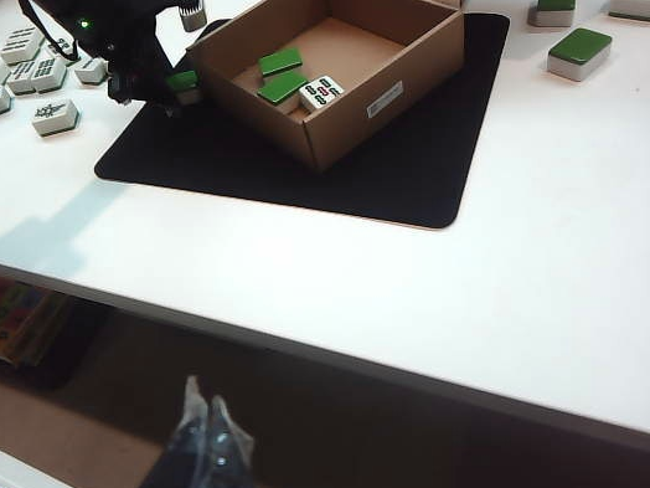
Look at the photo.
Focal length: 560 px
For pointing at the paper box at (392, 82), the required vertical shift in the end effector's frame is down.
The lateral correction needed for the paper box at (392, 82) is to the right.
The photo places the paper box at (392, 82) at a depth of 48.7 centimetres.
